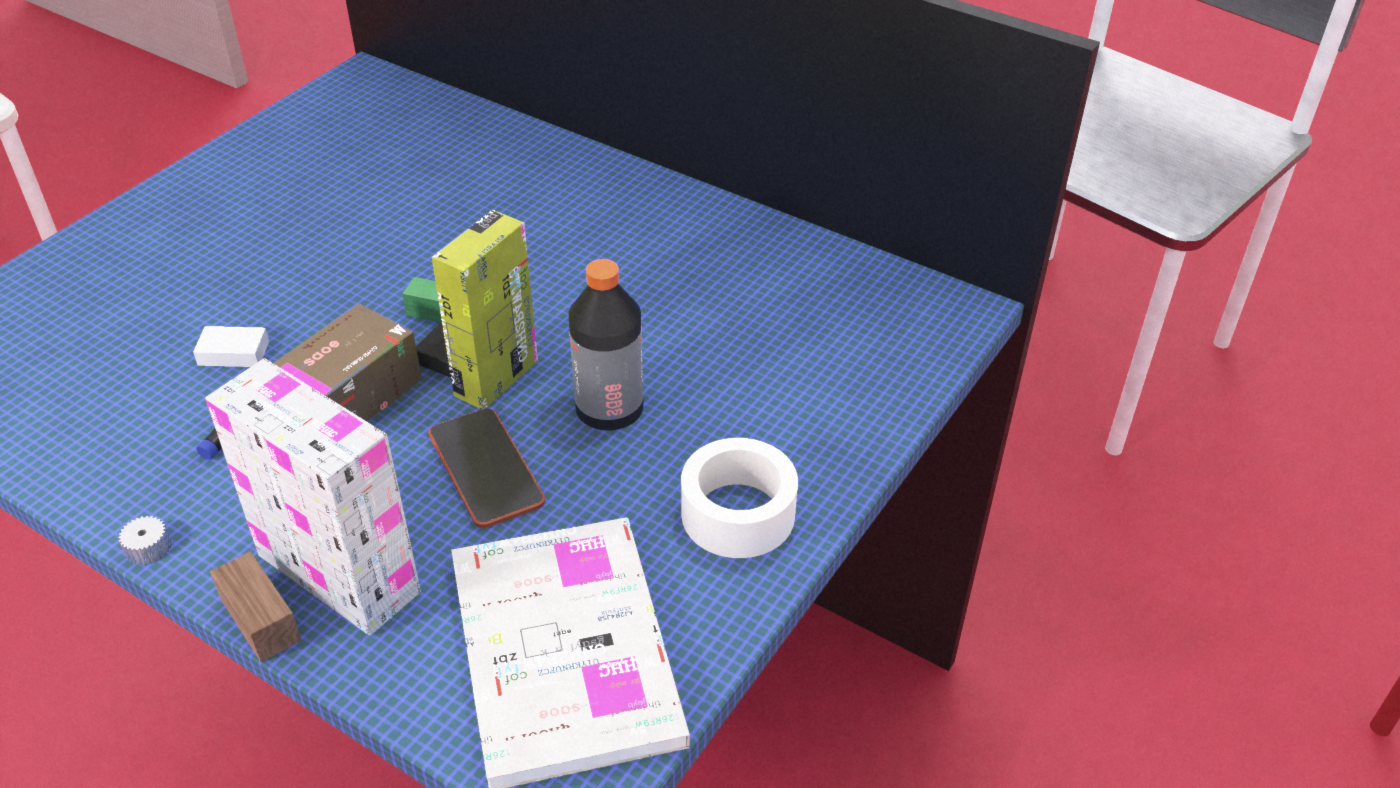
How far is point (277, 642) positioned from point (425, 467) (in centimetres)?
23.6

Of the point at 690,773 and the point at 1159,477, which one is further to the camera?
the point at 1159,477

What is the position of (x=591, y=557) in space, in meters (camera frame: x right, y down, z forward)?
(-0.097, 0.146, 1.199)

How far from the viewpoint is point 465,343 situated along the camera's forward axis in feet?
4.290

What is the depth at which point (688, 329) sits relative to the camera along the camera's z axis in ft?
4.778

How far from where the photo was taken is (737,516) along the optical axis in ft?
3.931

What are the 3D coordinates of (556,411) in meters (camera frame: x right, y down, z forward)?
(-0.145, 0.018, 1.362)

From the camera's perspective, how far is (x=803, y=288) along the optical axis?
1.509 meters

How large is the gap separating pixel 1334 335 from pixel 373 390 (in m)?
1.916

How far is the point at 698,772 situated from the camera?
183.8cm

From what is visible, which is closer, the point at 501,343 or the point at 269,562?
the point at 269,562

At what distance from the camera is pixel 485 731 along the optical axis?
106.9cm

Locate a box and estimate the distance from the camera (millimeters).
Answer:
[357,361], 1317 millimeters

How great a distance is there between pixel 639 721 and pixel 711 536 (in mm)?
200

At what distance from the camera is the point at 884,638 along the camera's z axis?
200.2 centimetres

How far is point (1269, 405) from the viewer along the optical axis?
2.374 m

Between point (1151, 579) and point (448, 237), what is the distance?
121.5 cm

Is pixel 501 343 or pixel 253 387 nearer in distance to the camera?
pixel 253 387
